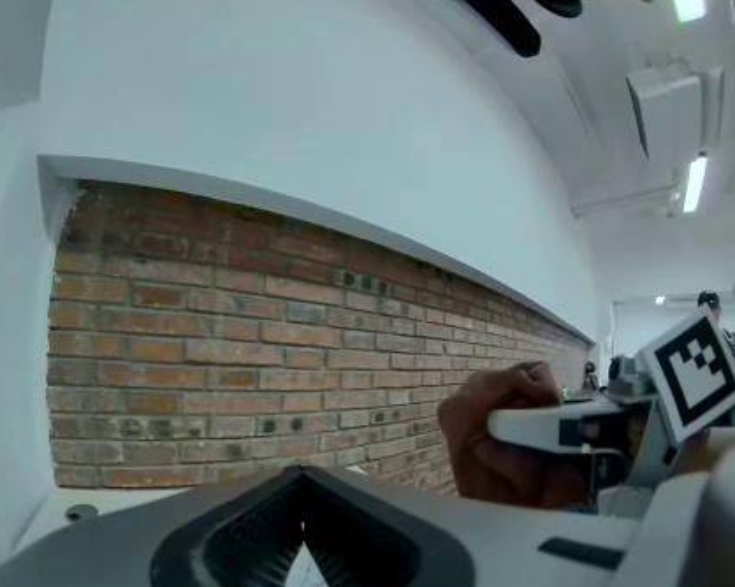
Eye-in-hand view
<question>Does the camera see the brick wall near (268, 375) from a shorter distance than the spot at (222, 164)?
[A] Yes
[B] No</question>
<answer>B</answer>
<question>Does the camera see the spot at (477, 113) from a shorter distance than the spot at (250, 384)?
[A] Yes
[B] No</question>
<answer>B</answer>
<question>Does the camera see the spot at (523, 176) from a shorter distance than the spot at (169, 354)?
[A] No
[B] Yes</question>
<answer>A</answer>
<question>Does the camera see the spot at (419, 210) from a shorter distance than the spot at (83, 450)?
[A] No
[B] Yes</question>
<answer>A</answer>
